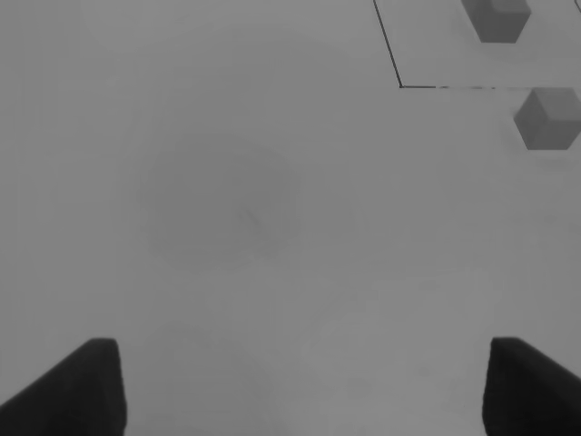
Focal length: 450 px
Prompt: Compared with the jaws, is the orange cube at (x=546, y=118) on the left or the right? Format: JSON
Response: {"estimate": "right"}

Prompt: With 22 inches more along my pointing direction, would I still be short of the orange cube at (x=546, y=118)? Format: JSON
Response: {"estimate": false}

